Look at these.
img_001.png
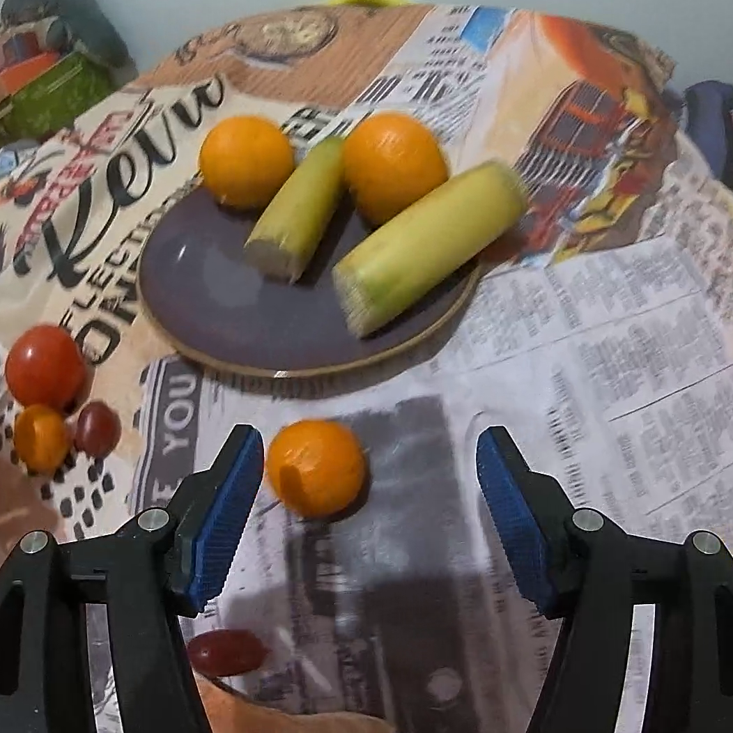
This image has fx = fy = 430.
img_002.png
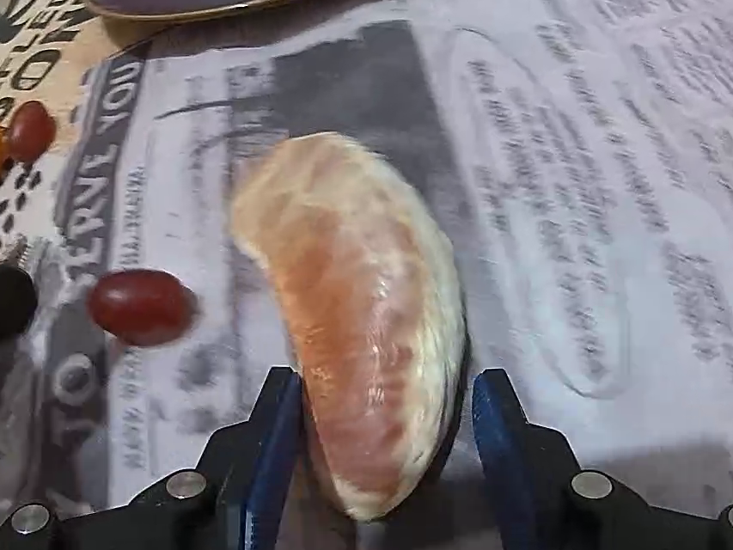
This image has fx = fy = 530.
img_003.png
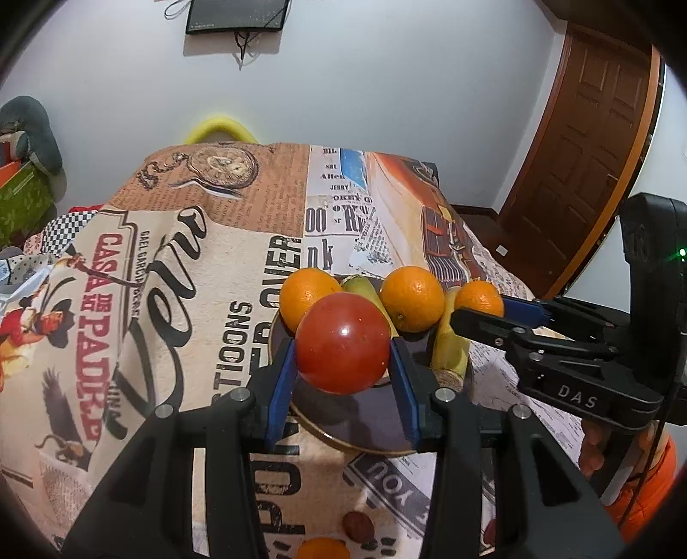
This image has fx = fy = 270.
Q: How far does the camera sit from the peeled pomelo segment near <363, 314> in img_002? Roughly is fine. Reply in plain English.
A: The camera is 11 cm from the peeled pomelo segment near <363, 314> in img_002.
